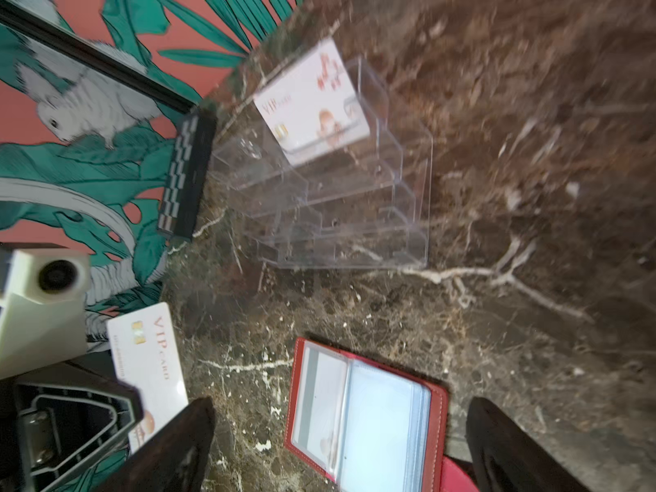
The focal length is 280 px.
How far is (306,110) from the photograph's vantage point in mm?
201

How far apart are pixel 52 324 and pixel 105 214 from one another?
0.557 metres

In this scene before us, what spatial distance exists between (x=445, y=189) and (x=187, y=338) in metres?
0.500

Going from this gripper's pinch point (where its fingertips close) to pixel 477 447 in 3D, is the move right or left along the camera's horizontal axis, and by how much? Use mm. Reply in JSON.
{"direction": "right", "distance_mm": 44}

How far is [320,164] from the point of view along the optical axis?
22.4cm

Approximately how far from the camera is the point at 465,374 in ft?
0.597

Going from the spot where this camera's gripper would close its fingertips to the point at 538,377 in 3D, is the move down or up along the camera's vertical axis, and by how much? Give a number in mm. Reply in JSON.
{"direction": "down", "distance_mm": 19}

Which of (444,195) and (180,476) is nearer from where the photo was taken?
(180,476)

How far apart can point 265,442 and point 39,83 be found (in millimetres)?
758

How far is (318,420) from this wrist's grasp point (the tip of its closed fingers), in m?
0.186

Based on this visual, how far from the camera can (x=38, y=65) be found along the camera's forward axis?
57.1cm

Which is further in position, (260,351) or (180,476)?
(260,351)

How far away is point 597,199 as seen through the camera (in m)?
0.151

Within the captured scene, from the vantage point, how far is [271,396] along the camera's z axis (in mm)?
320

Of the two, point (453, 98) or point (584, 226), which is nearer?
point (584, 226)

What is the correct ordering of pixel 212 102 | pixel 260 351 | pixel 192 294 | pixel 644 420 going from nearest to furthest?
1. pixel 644 420
2. pixel 260 351
3. pixel 192 294
4. pixel 212 102

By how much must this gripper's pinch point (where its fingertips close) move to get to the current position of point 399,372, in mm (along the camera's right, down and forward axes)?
(52, 40, 119)

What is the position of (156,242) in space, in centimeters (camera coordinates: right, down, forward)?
(-42.5, -0.8, 70.1)

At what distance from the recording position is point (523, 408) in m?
0.157

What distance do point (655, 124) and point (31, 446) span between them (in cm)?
37.9

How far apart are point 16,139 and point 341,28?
0.640 meters

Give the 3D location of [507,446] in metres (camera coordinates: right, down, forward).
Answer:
(0.047, 0.049, 0.069)

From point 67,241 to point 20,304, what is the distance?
0.542 meters

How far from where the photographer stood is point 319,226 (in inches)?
12.19

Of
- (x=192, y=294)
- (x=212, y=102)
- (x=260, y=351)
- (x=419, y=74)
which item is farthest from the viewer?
(x=212, y=102)

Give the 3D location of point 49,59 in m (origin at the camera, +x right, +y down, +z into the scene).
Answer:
(-0.560, -0.350, 0.582)

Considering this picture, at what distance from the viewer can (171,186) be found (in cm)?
60.7
